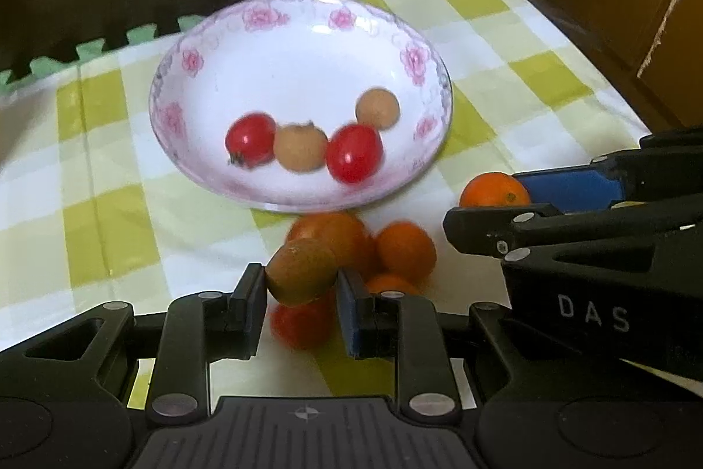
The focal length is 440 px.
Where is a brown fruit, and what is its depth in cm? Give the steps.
Position in the image: (299, 148)
Endpoints: (274, 147), (326, 147)
Size in pixels = 326 - 274 = 52 px
Physical size ≈ 2.8 cm
Distance from the camera = focal length * physical size / size in pixels = 440 * 2.8 / 52 = 23.7 cm
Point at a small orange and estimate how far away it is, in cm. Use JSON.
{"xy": [490, 190], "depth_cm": 16.4}
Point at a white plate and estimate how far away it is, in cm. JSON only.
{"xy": [299, 58], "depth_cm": 30.6}
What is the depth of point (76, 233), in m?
0.234
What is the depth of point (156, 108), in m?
0.247
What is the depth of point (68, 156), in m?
0.266
